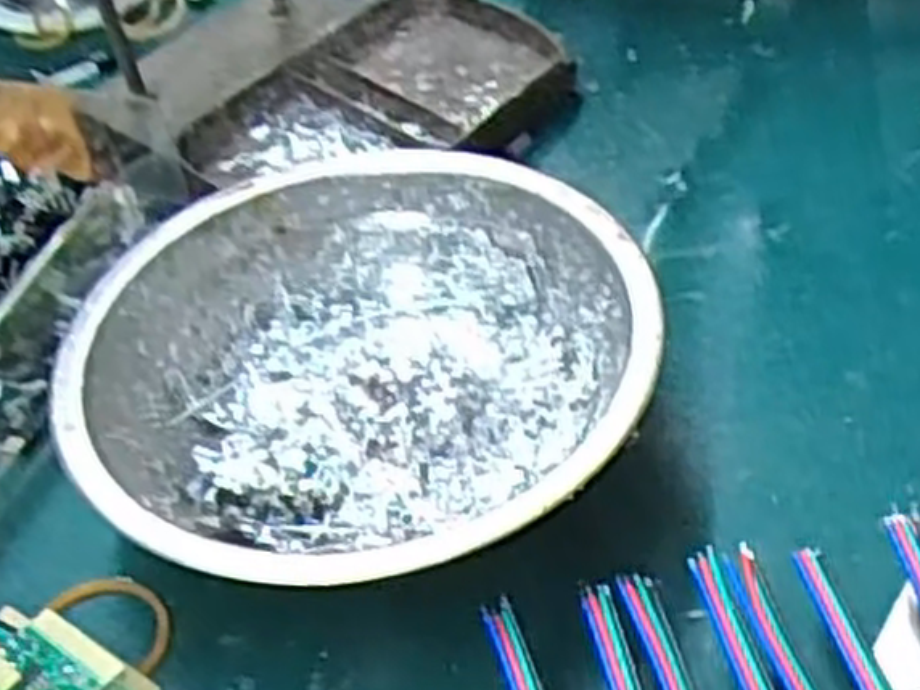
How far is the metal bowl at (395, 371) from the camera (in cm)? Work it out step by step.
Endpoints: (51, 375), (661, 375)
Actual span ~ 13.8 cm
Span in pixels = 661 - 51 = 610 px
Focal length ~ 1250 px
Depth = focal length * actual span / span in pixels = 1250 * 13.8 / 610 = 28.3 cm
